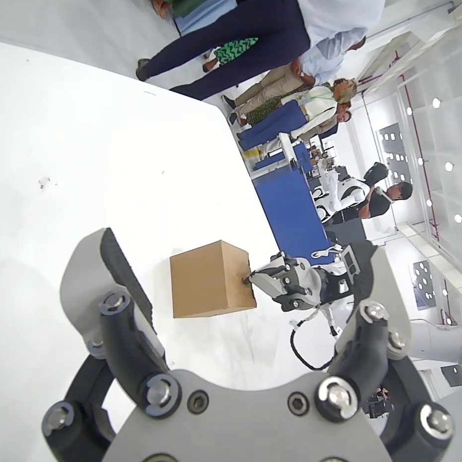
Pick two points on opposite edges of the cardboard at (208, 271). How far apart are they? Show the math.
True size ≈ 8.4 cm
Edges: (204, 246), (216, 315)
Size in the image = √((216 - 204)² + (315 - 246)²) = 70 px
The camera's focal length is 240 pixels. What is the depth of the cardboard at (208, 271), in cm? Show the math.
Depth = focal length · true size / size in the image = 240 · 8.4 / 70 = 28.8 cm
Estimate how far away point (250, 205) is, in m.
0.686
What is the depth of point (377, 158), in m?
6.285
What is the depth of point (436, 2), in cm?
391.7
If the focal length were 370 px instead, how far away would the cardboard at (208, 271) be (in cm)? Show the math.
Depth = focal length · true size / size in the image = 370 · 8.4 / 70 = 44.4 cm
